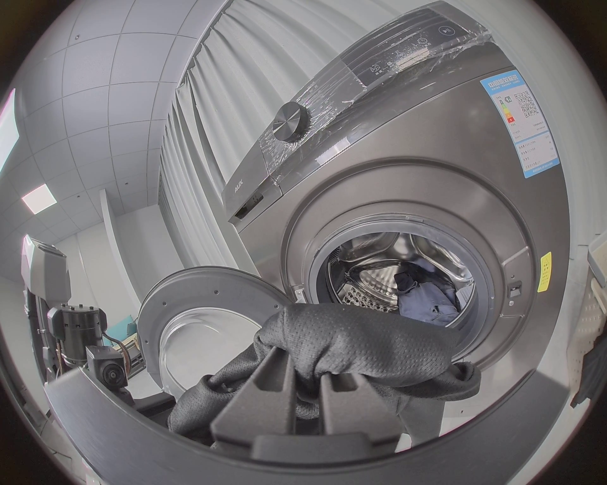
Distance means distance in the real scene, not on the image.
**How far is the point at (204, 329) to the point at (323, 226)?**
Taking depth into account, the point at (204, 329) and the point at (323, 226) are 324 mm apart.

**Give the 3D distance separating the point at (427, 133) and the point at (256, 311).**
Taking depth into account, the point at (427, 133) and the point at (256, 311) are 397 mm apart.

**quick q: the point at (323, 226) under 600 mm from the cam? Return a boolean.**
true

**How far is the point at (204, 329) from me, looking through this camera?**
The distance between the camera and the point at (204, 329) comes out to 290 mm.

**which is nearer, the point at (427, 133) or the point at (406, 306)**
The nearer to the camera, of the point at (427, 133) and the point at (406, 306), is the point at (427, 133).

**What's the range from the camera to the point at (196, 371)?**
The camera sees the point at (196, 371) at a depth of 274 mm.

